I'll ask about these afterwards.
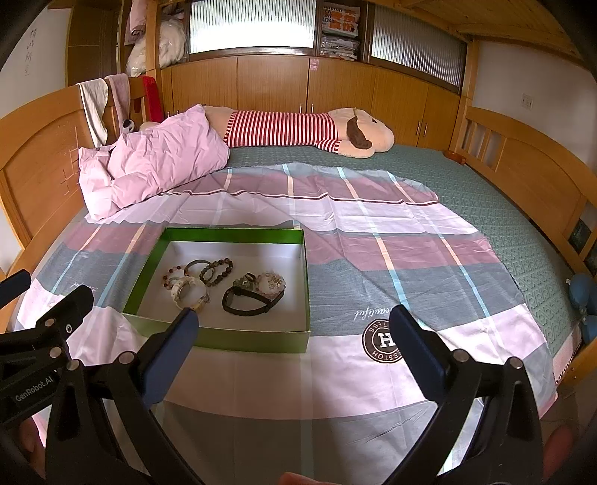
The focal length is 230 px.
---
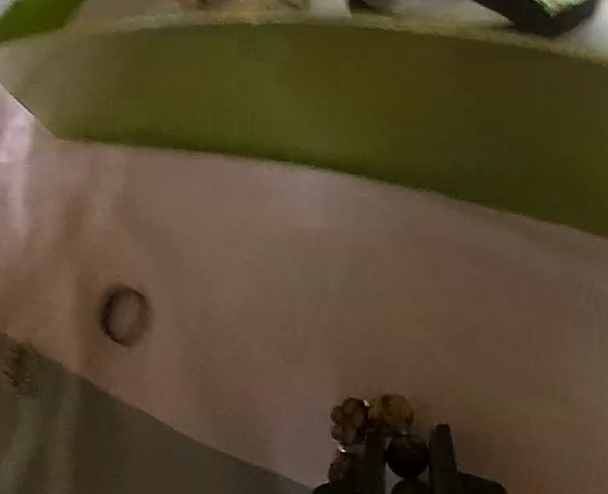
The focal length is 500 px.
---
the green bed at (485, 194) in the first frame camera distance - 33.0 inches
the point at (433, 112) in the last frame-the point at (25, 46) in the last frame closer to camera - The point at (433, 112) in the last frame
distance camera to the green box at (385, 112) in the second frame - 5.0 inches
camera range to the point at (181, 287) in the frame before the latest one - 13.5 inches
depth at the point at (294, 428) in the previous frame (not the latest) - 8.8 inches
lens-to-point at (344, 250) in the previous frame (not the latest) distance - 18.9 inches
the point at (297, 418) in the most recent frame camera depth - 5.6 inches
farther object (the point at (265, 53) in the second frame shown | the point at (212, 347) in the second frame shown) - The point at (212, 347) in the second frame shown
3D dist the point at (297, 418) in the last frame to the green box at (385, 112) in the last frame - 3.6 inches
